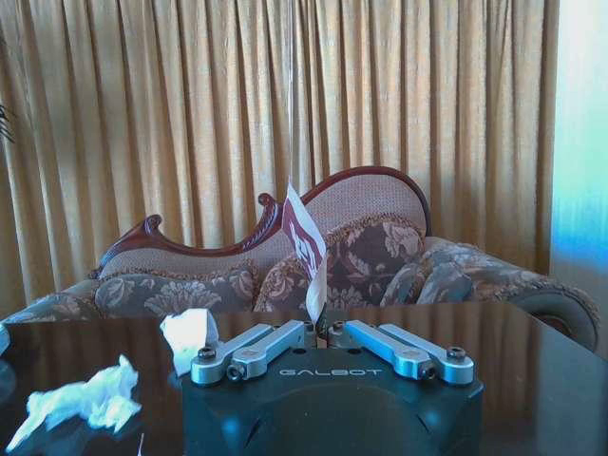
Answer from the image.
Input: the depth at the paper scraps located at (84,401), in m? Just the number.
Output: 0.39
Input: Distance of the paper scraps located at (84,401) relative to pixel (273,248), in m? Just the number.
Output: 1.44
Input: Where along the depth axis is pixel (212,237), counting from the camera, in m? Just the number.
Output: 2.39
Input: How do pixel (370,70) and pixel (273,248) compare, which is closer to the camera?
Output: pixel (273,248)
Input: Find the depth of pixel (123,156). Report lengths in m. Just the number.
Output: 2.34
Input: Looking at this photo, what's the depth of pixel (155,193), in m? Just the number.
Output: 2.36
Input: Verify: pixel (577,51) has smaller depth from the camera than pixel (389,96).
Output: Yes
